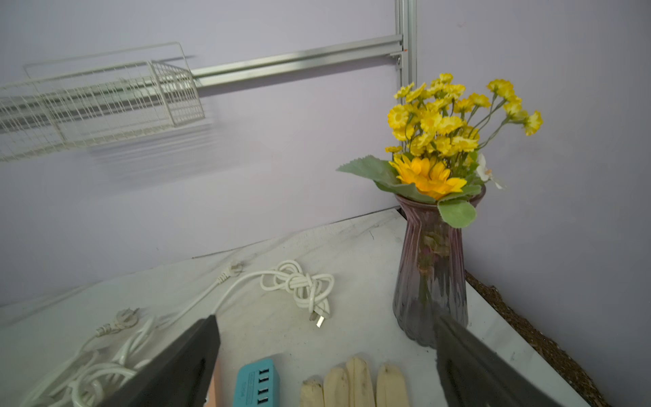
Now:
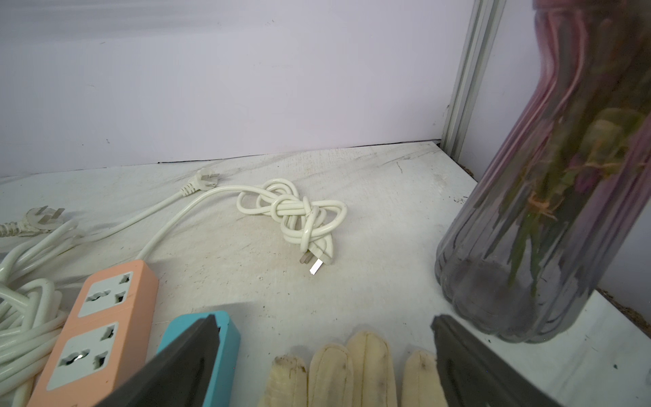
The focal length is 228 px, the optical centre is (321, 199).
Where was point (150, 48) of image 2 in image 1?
[191, 185]
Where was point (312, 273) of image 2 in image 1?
[318, 326]
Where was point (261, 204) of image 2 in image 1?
[277, 281]
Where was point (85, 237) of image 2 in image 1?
[159, 327]
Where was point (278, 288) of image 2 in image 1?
[297, 340]
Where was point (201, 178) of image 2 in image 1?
[231, 268]
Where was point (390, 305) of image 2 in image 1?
[368, 339]
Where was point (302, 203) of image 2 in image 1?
[305, 278]
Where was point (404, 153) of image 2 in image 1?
[374, 222]
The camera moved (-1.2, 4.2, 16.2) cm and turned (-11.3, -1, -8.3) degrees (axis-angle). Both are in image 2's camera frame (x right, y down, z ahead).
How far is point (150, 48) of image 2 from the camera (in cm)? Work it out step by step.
In image 1: (191, 185)
Lens distortion: small, but non-square pixels can throw off triangulation
Depth ≈ 35.2 cm
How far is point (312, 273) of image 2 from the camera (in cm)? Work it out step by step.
In image 1: (318, 326)
Lens distortion: small, but non-square pixels can throw off triangulation
Depth ≈ 24.5 cm
